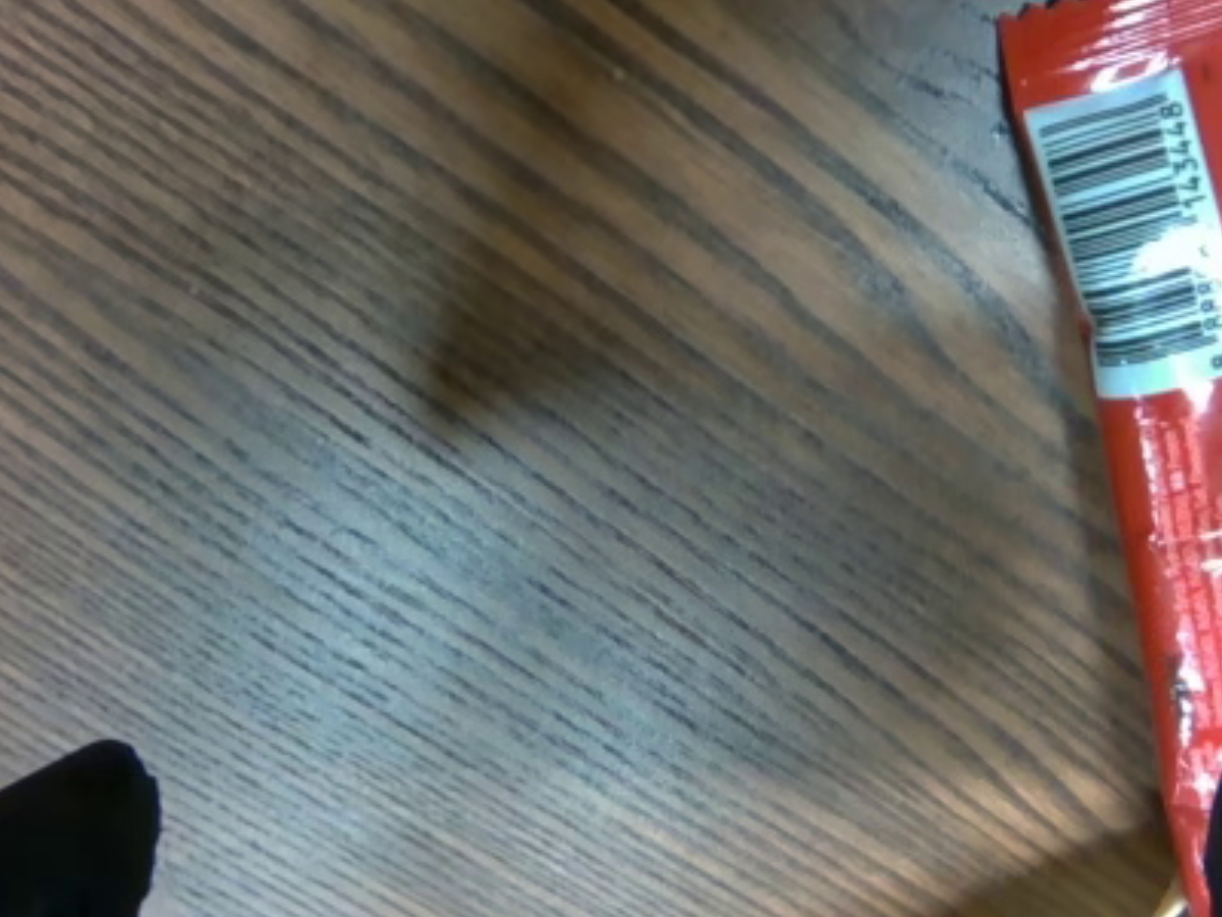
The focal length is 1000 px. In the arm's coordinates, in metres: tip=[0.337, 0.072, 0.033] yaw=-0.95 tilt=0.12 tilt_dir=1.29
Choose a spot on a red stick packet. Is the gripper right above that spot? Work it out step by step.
Red stick packet: pixel (1183, 71)
Going straight down, the gripper lands at: (684, 593)
Offset right in the image ≈ 0.051 m
Offset up in the image ≈ 0.067 m
Image right, in the arm's axes = (cos(yaw), sin(yaw)) = (cos(-0.95), sin(-0.95)) = (0.582, -0.813)
Image up, in the arm's axes = (-sin(yaw), cos(yaw)) = (0.813, 0.582)
Move = offset right × image right + offset up × image up = 0.051 × (0.582, -0.813) + 0.067 × (0.813, 0.582) = (0.084, -0.002) m
New position = tip + move = (0.337, 0.072) + (0.084, -0.002) = (0.421, 0.070) m
Length of the move = √(0.084² + (-0.002)²) = 0.084 m
Lined up (within 0.02 m)? 0.084 ≥ 0.02, so no
